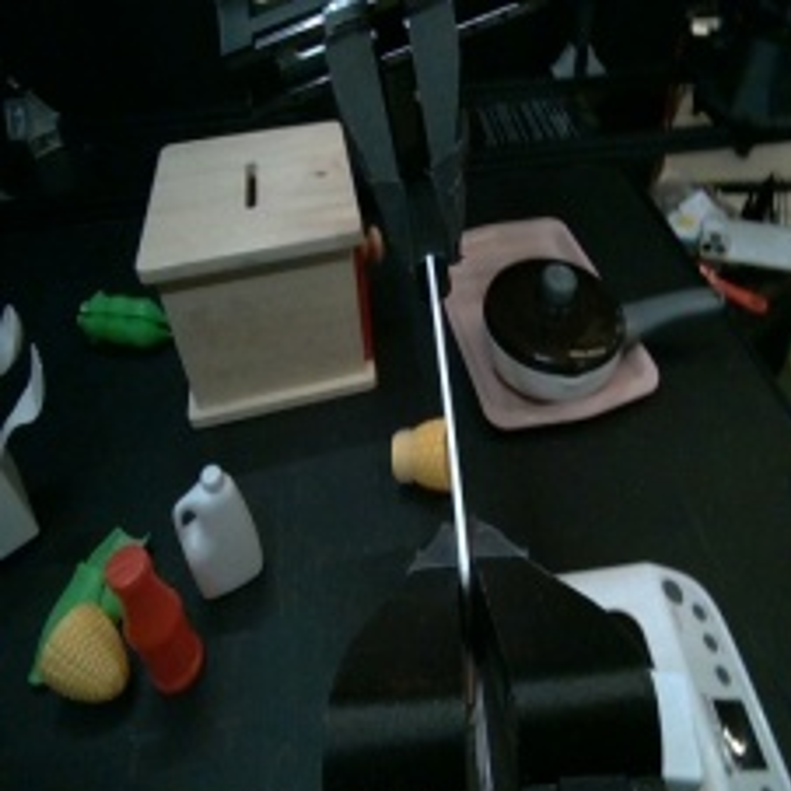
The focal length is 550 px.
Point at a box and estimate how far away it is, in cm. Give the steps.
Position in the image: (250, 246)
Edges: (158, 290), (358, 256)
Span in pixels = √((358 - 158)² + (290 - 256)²) = 203 px
Actual span ≈ 12.8 cm
Depth = focal length × actual span / span in pixels = 550 × 12.8 / 203 = 34.7 cm
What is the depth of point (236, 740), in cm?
28.1
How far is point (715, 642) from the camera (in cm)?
29.0
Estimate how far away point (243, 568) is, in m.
0.325
